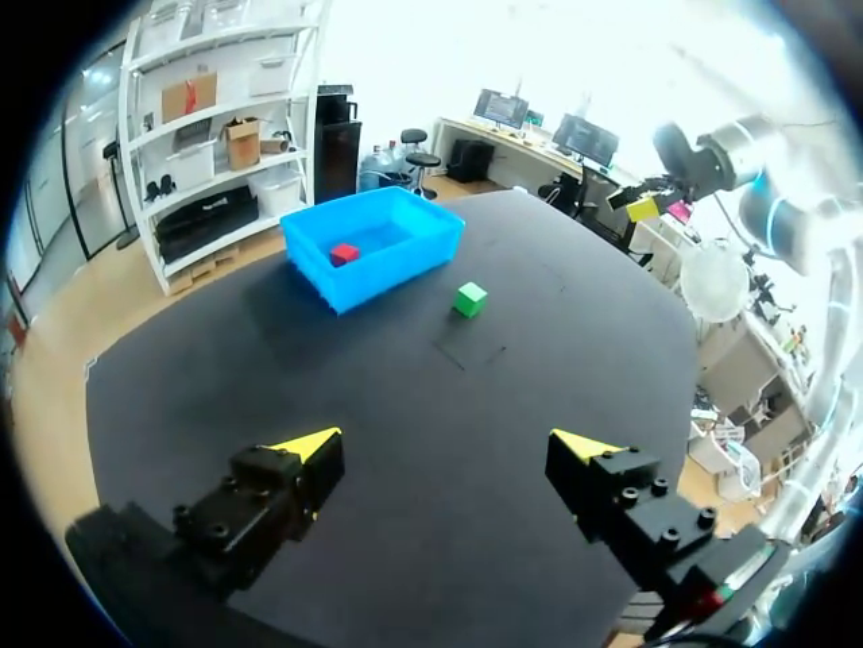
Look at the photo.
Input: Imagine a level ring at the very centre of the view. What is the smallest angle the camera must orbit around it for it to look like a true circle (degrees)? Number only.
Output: 44
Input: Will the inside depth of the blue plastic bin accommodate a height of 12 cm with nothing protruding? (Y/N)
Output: N
